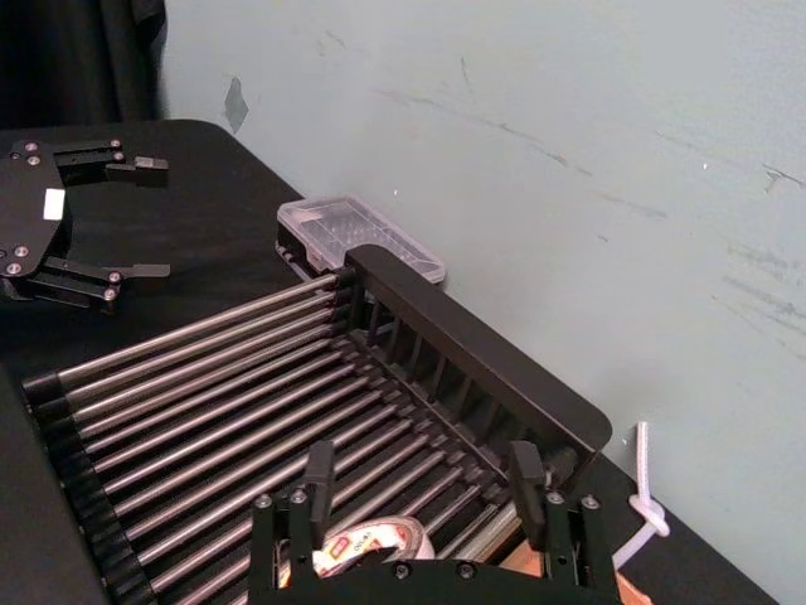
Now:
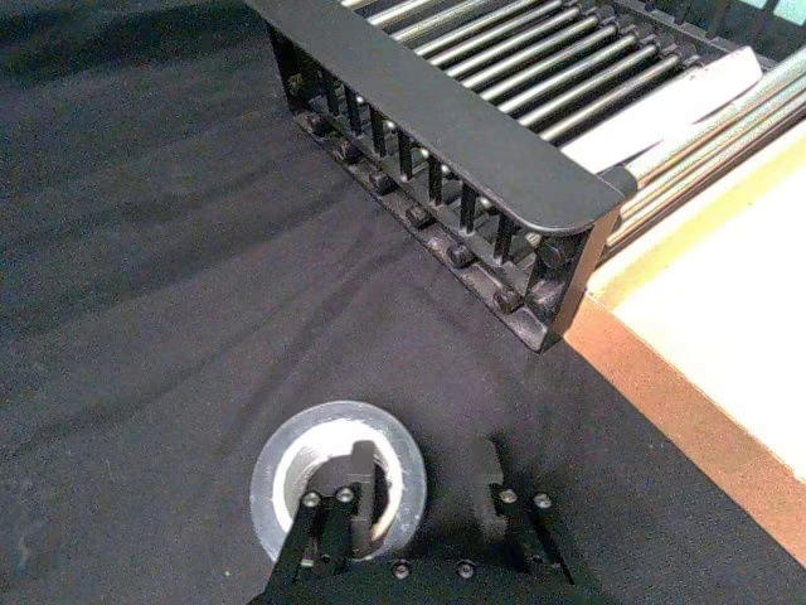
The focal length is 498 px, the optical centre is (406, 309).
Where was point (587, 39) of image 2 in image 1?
[353, 406]
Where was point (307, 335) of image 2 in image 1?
out of view
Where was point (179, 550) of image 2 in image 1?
out of view
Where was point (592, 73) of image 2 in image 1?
[354, 443]
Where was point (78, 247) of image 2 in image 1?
out of view
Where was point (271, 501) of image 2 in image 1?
out of view
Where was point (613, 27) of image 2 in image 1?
[381, 392]
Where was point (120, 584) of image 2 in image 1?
out of view
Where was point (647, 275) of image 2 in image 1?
out of view
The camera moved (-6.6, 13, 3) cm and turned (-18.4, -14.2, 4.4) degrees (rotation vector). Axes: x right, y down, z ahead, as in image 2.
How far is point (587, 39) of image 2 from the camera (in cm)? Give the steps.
In image 1: (353, 406)
Lens distortion: small
Without the rotation = (353, 406) rotated by (18.4, 14.2, -4.4) degrees = (479, 243)
Shift in y = 243 - 39 = 204 px
Pixels from centre = 243 - 309 = -66 px
Depth = (focal length × move down - pixels from centre × move ahead) / shift = (498 × 13 - (-66) × 3) / 204 = (6474 - (-198)) / 204 = 6672 / 204 = 32.7 cm
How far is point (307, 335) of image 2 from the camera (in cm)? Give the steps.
In image 1: out of view, so can't triangulate
Depth ≈ 22.8 cm
